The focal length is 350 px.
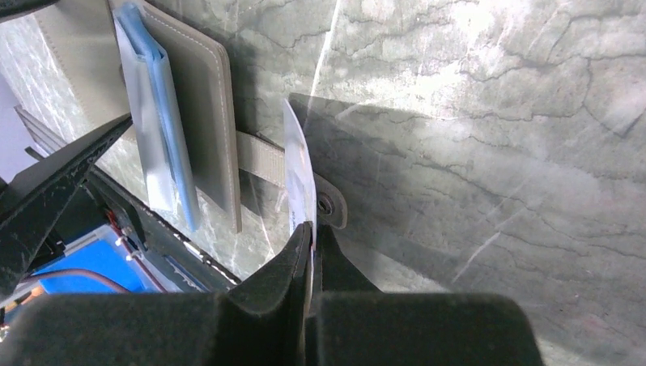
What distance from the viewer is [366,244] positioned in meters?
0.147

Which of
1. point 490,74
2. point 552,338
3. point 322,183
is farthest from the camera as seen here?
point 322,183

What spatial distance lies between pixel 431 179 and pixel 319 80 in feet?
0.163

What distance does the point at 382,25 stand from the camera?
0.095 metres

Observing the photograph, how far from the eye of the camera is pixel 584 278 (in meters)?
0.092

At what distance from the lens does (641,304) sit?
8.5cm

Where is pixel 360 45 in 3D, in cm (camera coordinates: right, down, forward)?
(1.1, -4.0, 10.2)

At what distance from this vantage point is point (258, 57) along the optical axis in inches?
5.28

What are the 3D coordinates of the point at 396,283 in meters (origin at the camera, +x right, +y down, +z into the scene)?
(0.031, 0.042, 0.147)

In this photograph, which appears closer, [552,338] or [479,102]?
[479,102]

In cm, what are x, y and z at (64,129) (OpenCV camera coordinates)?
(-32.3, -6.6, 44.2)

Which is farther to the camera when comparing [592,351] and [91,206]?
[91,206]

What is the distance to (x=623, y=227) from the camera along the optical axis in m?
0.079

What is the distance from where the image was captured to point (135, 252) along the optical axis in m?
0.520

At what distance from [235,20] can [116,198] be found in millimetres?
343

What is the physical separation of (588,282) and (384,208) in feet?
0.211

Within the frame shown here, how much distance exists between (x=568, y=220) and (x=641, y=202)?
15mm

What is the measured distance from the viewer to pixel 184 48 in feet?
0.470

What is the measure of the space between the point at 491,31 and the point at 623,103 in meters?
0.030

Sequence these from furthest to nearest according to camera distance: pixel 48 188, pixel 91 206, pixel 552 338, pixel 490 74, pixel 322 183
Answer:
pixel 91 206 → pixel 48 188 → pixel 322 183 → pixel 552 338 → pixel 490 74

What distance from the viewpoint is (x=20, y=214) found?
0.531ft

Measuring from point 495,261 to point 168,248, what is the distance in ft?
1.154

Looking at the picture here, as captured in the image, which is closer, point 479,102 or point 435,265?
point 479,102
